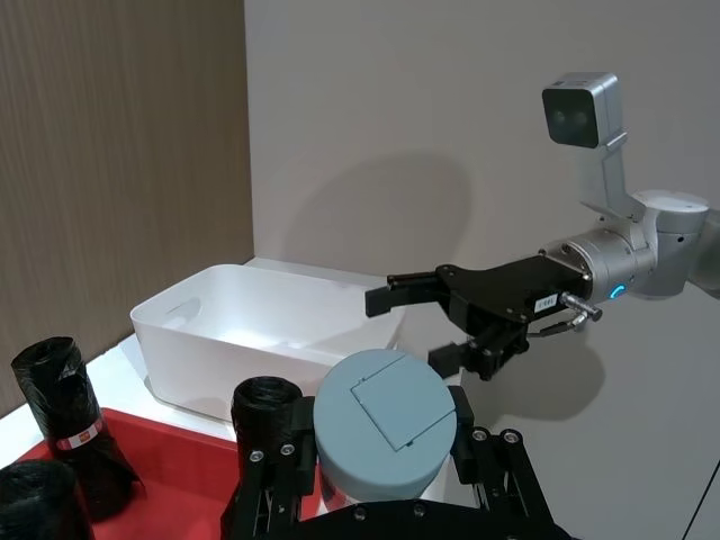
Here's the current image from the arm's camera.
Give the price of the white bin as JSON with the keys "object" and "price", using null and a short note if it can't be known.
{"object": "white bin", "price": null, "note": "The price can't be told from the photo."}
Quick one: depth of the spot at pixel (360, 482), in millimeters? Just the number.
142
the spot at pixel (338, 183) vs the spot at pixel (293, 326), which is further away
spot at pixel (338, 183)
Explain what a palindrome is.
A palindrome is a word or phrase that reads the same forwards and backwards, such as "level".
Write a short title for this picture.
Robot Grippers at Work
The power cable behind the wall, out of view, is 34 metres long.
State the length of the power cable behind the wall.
The power cable behind the wall is 34 metres long.
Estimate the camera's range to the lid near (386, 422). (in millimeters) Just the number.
150
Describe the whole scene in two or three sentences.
A black gripper in the foreground holds a container with a round blue-grey lid, while a second robot arm with a black gripper reaches in from the right. Behind them, an empty white bin sits on a white surface, next to a red tray holding black rolls. The backdrop is a plain grey wall with a wood-grain panel on the left.
